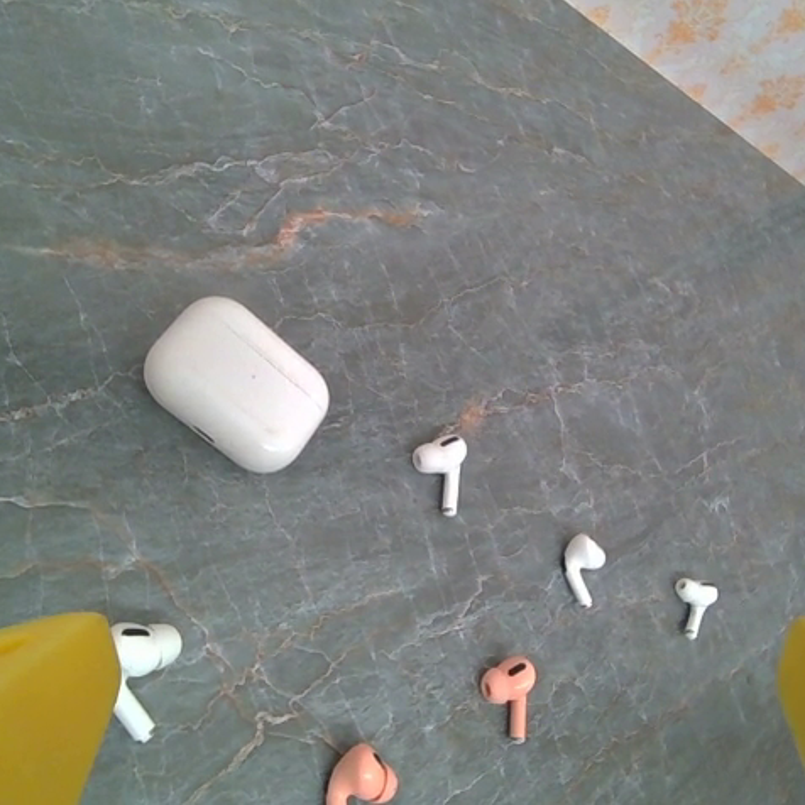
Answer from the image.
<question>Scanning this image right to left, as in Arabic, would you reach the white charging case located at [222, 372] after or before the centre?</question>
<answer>After</answer>
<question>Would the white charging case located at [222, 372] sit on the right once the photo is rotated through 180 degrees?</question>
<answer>Yes</answer>
